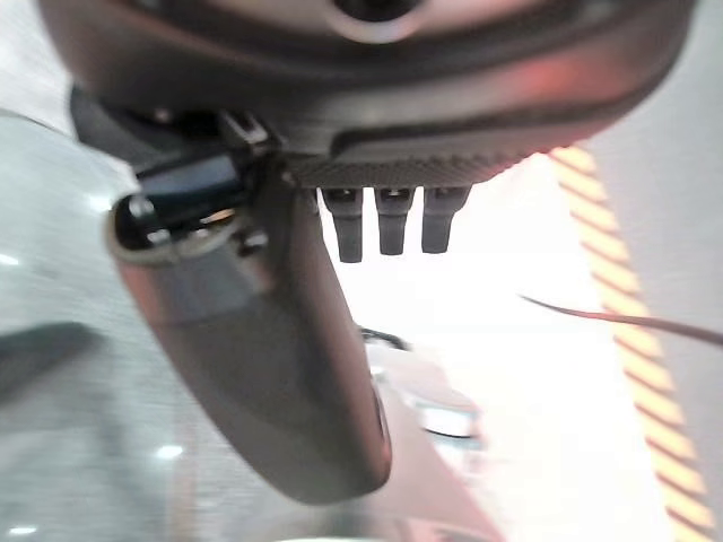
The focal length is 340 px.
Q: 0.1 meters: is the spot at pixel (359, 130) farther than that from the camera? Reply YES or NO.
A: NO
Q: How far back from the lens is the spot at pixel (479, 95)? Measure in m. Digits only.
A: 0.042
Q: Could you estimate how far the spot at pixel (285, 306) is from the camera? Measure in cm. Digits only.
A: 5.6
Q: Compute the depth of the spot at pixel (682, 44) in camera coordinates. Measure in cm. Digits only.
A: 4.3
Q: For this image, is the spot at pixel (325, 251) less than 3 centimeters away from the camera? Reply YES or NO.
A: NO
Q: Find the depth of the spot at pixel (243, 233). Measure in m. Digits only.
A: 0.050
